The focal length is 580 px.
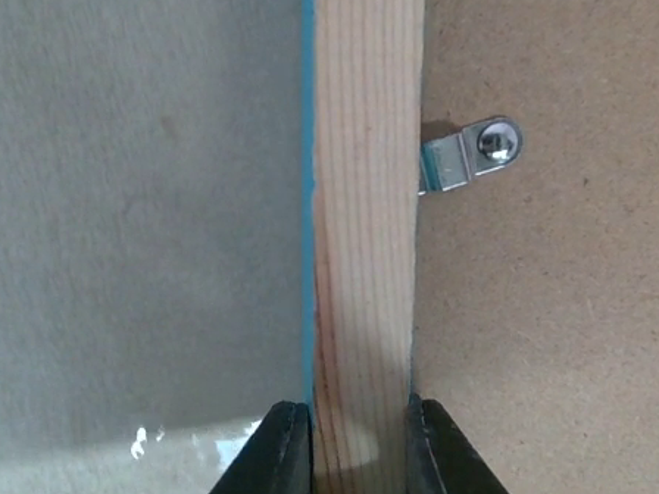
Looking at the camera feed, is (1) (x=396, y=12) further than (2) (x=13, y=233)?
No

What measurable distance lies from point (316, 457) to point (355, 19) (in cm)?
6.1

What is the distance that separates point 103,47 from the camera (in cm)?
8.7

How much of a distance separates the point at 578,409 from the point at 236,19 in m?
0.087

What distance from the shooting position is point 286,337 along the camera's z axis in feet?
0.336

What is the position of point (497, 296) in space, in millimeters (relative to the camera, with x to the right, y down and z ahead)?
(28, 8, 93)

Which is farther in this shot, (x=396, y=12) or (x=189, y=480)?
(x=189, y=480)

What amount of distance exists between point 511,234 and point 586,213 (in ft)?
0.043

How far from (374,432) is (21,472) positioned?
0.066 meters

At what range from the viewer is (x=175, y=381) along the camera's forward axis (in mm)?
102

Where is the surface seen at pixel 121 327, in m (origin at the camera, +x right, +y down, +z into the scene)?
(-0.035, 0.014, 0.099)

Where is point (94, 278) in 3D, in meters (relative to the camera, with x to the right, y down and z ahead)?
(-0.039, 0.005, 0.096)

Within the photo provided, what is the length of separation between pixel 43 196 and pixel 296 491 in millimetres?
59

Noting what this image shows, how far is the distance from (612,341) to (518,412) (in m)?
0.020

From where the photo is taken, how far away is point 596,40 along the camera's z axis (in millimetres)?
85

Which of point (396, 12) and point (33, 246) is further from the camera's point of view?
point (33, 246)

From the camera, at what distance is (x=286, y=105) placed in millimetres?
92

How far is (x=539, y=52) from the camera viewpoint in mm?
85

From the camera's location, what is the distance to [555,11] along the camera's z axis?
8.3 cm

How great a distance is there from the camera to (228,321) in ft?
0.330

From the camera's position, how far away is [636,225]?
93mm
